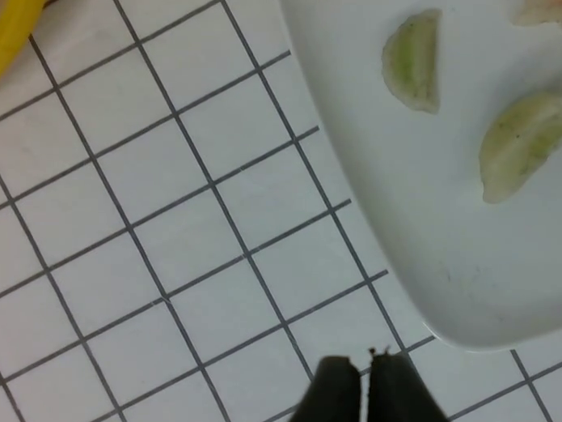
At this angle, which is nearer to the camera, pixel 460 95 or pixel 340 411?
pixel 340 411

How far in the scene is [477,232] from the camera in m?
0.341

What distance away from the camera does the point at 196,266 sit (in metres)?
0.370

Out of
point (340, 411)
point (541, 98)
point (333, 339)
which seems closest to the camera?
point (340, 411)

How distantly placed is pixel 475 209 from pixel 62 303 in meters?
0.211

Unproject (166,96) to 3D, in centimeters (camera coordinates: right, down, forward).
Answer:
(-5.6, -5.7, 37.2)

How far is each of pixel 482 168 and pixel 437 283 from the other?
2.32 inches

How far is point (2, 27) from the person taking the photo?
0.343 meters

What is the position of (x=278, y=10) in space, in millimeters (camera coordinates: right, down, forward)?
(-1, -91, 337)

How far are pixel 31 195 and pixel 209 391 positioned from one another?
13.3 centimetres

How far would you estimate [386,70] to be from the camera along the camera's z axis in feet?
1.137

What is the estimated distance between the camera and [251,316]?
0.365 m

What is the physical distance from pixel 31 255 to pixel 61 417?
0.083m

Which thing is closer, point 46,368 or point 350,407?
point 350,407

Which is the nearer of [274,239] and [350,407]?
[350,407]

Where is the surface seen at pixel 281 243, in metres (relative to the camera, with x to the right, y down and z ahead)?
(0.000, 0.016, 0.363)

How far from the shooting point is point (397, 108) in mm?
348

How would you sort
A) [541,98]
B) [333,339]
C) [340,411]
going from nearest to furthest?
[340,411] < [541,98] < [333,339]

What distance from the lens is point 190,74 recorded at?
0.371 m

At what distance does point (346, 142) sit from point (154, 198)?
0.332 ft

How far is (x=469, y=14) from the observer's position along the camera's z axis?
0.341m

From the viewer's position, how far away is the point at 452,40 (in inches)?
13.49

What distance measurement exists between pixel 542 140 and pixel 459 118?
1.69 inches
